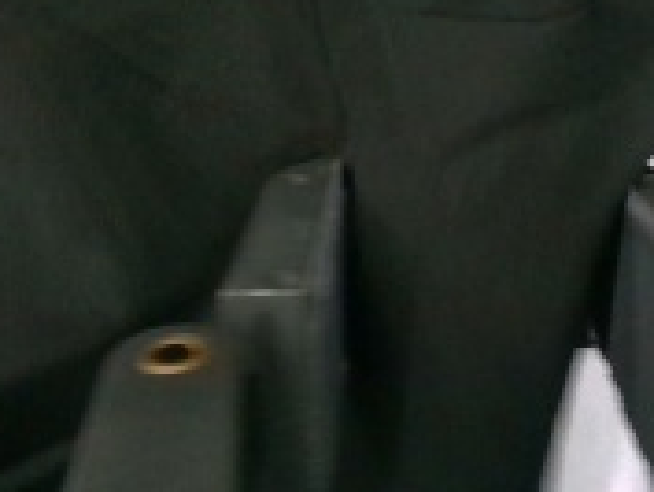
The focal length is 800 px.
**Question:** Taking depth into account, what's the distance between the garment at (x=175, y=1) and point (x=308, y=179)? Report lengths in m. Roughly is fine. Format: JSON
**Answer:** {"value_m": 0.05}

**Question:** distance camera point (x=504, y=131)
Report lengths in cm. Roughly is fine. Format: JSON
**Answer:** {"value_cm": 10}

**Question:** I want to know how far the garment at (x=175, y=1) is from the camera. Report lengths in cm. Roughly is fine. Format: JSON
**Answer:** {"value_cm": 13}

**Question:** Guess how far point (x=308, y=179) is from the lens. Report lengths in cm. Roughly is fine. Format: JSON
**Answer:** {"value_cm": 10}

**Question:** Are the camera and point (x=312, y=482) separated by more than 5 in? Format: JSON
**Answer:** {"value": false}

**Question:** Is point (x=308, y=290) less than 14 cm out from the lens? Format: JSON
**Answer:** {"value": true}

